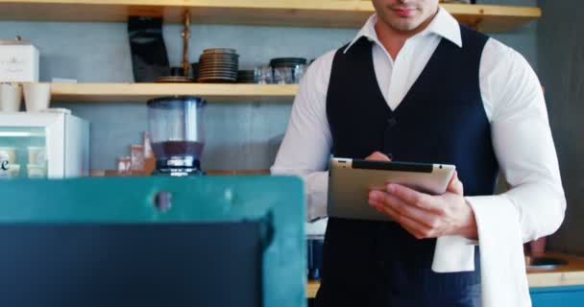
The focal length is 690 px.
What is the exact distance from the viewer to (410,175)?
117 cm

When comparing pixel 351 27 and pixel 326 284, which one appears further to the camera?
pixel 351 27

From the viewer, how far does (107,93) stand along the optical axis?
2721mm

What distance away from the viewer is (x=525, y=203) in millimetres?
1268

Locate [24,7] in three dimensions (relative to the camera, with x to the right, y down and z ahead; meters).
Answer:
(-1.06, -0.58, 2.74)

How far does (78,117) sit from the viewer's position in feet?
9.26

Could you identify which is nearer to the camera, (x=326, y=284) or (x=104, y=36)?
(x=326, y=284)

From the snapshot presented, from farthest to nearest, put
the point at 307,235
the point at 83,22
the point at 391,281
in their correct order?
1. the point at 83,22
2. the point at 307,235
3. the point at 391,281

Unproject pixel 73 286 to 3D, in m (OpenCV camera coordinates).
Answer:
(-0.14, 0.08, 0.44)

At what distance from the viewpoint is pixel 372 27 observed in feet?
5.35

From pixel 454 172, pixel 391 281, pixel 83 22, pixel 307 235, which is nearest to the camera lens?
pixel 454 172

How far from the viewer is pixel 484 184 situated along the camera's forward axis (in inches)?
57.2

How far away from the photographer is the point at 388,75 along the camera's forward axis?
5.13 ft

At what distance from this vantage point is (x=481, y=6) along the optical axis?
2.93 m

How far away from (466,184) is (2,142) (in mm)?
1913

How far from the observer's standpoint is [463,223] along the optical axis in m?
1.20

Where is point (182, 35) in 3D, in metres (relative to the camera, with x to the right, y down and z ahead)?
(-0.47, -0.51, 3.00)

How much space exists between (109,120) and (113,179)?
8.83 feet

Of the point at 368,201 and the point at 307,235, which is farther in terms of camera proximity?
the point at 307,235

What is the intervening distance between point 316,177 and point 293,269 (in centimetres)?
109

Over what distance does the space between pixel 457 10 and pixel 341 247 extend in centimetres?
169

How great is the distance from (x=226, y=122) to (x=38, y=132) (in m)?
0.80

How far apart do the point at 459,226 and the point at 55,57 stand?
2291 millimetres
